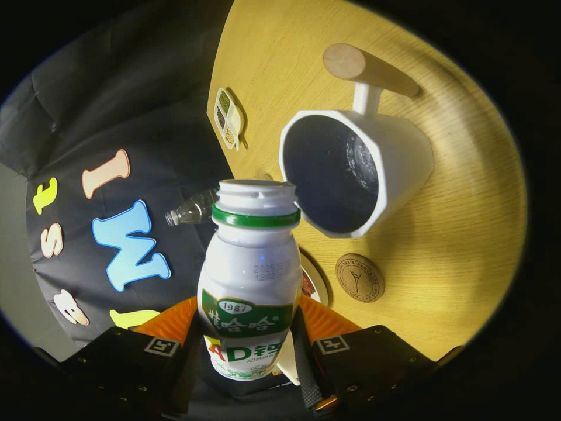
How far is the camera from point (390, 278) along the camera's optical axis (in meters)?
0.206

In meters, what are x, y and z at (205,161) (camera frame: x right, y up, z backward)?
(-0.280, 0.222, -0.676)

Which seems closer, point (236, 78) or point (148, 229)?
point (236, 78)

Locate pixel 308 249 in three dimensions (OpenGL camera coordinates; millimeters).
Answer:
(56, -87, -366)

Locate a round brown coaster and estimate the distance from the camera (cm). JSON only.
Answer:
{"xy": [360, 277], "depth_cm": 24.8}

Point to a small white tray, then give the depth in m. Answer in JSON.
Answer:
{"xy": [228, 118], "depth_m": 0.400}

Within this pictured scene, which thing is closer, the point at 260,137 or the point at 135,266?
the point at 260,137

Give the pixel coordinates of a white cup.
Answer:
[356, 169]

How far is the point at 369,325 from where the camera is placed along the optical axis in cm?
25.3

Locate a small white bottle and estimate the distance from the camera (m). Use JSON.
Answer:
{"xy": [250, 275], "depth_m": 0.081}

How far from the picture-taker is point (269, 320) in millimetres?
85

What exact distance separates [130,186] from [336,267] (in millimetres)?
765

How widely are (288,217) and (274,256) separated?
22mm

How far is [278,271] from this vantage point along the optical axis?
86mm

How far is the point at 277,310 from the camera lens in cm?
8.6

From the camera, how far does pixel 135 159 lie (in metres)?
0.601

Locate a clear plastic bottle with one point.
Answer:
(191,209)

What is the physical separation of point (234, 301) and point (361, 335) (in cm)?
6.8

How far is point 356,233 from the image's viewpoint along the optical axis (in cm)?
9.6

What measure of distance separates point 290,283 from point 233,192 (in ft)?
0.192

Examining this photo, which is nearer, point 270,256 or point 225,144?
point 270,256

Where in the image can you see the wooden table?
(456, 234)

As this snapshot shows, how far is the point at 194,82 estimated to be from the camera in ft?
1.881
